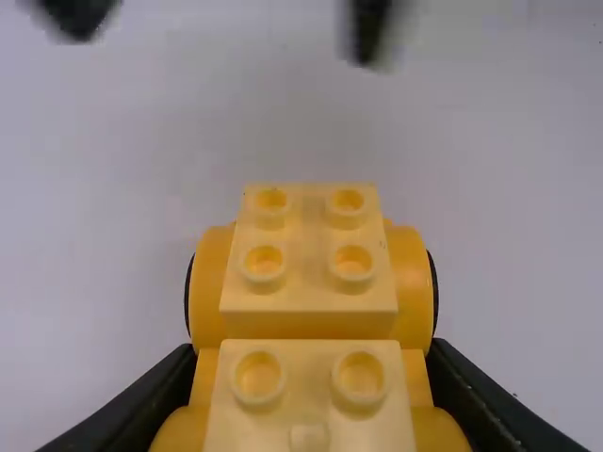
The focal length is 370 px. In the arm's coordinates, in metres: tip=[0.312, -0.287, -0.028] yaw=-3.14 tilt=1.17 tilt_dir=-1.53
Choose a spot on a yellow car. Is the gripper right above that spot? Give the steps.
Yellow car: at (309, 299)
Going straight down, the gripper lands at: (311, 363)
Gap right in the picture ~ 0.002 m
Gap up in the picture ~ -0.001 m
Picture right, in the arm's axes = (cos(yaw), sin(yaw)) = (cos(-3.14), sin(-3.14)) = (-1.000, -0.002)
Picture up, in the arm's axes = (-sin(yaw), cos(yaw)) = (0.002, -1.000)
Move = gap right * picture right + gap up * picture up = 0.002 * (-1.000, -0.002) + (-0.001) * (0.002, -1.000) = (-0.002, 0.001) m
Goal = tip + move = (0.312, -0.287) + (-0.002, 0.001) = (0.310, -0.286) m
Length of the move = sqrt((-0.002)**2 + 0.001**2) = 0.002 m
Lined up (within 0.02 m)? 0.002 < 0.02, so yes
